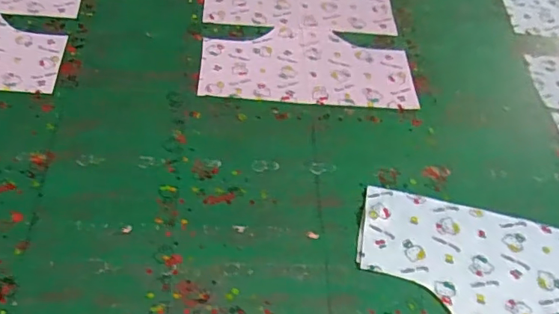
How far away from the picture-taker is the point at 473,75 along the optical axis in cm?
84.1

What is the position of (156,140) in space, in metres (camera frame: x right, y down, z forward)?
(-0.167, -0.022, 0.661)

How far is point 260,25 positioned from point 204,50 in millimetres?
114

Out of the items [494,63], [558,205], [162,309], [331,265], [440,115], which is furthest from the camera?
[494,63]

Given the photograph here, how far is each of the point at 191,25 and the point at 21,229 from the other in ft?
1.435

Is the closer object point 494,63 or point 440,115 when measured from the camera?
point 440,115

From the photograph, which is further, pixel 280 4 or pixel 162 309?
pixel 280 4

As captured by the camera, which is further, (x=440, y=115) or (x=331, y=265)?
(x=440, y=115)

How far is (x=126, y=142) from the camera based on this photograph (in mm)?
650

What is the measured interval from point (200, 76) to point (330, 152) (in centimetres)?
22.8

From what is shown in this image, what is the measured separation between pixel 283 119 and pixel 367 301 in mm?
278

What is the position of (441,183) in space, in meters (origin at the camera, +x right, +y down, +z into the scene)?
(0.208, 0.038, 0.695)

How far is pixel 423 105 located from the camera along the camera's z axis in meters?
0.793

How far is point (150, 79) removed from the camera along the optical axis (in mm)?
732

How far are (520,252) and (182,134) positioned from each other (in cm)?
44.8

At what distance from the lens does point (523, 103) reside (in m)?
0.812

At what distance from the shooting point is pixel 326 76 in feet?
2.635

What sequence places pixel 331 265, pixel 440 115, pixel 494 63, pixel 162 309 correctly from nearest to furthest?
pixel 162 309 → pixel 331 265 → pixel 440 115 → pixel 494 63

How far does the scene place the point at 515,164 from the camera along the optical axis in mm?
740

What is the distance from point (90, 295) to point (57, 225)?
102 mm

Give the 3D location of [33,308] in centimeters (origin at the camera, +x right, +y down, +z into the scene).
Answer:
(-26.5, 16.2, 49.2)

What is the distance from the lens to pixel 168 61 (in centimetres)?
76.4

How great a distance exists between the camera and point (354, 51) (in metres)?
0.854
